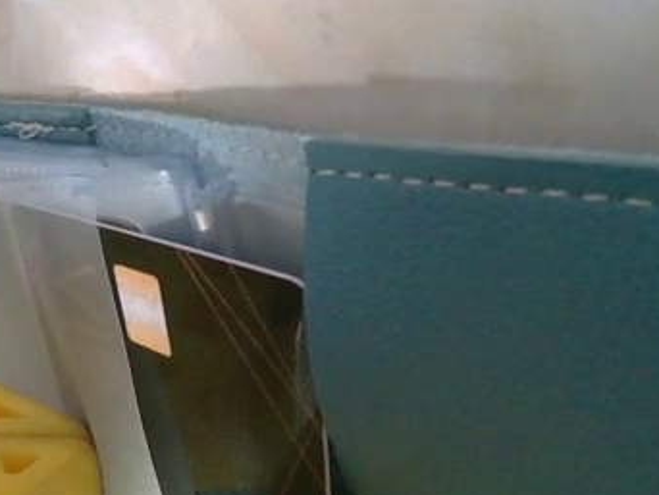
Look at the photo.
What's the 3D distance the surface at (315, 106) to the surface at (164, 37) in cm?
Estimated: 2.3 cm.

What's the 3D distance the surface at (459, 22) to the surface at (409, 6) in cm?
Estimated: 0.5 cm.

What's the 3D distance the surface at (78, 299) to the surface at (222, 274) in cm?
Estimated: 3.1 cm.

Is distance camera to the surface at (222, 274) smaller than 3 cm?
nope

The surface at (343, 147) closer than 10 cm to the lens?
yep

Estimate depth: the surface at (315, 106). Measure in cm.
7.7 cm from the camera.

